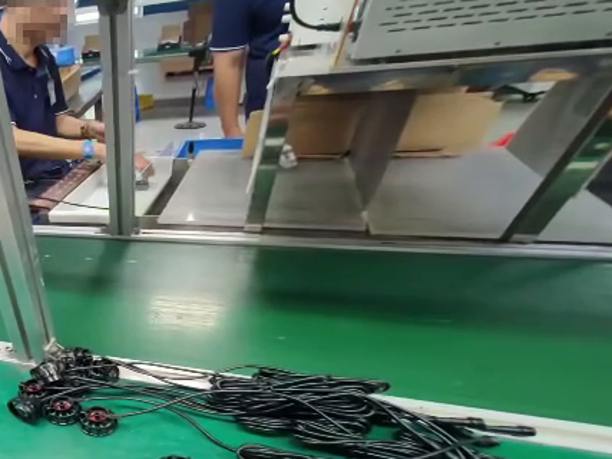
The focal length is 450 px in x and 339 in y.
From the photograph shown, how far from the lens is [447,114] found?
145.1 centimetres

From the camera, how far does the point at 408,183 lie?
1266 mm

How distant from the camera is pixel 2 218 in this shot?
13.45 inches

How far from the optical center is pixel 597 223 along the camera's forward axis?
1.050 m

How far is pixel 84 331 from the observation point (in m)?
0.569

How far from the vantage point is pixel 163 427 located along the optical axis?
40.9 cm

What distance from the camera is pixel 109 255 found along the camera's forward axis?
0.780 m

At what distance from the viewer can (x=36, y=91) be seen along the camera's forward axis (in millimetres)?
1235
